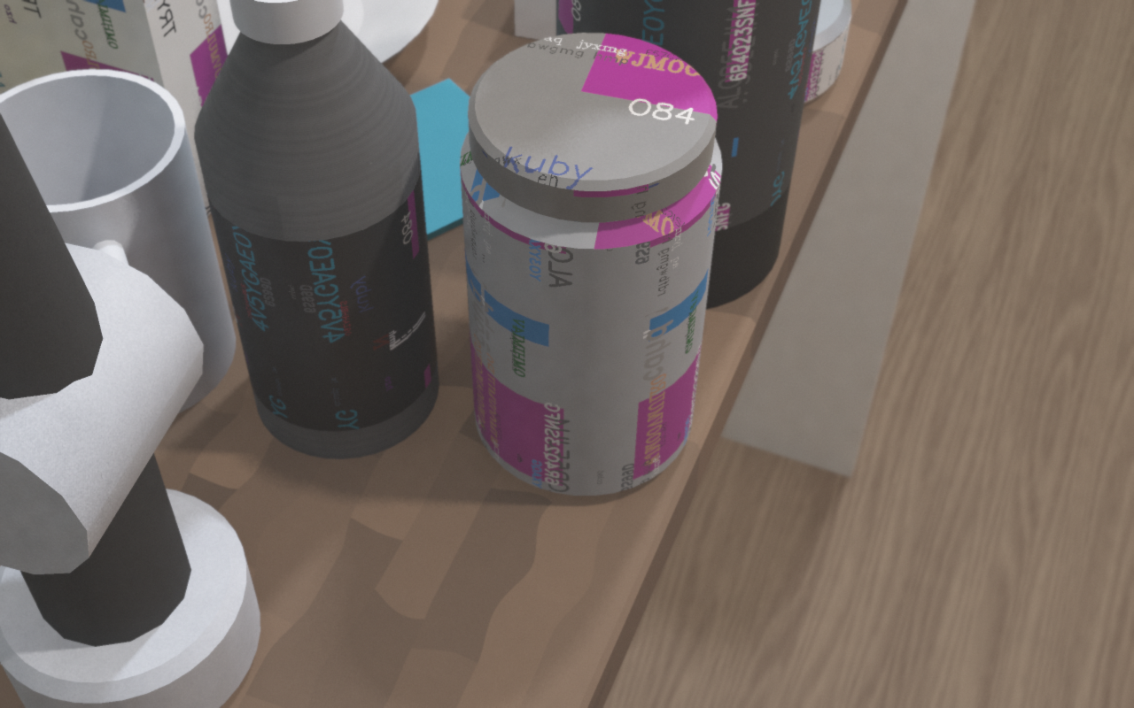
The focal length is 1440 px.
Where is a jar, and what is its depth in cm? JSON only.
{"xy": [587, 257], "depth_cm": 39.0}
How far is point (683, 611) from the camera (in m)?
1.41
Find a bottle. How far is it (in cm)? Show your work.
Pixel: (321, 230)
Edge pixels: (216, 236), (424, 217)
Apparent size = √((424 - 216)² + (236 - 217)²) = 209 px
Physical size ≈ 6.2 cm
Depth = focal length × physical size / apparent size = 1440 × 6.2 / 209 = 42.7 cm
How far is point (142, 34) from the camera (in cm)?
49.7
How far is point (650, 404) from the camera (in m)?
0.45
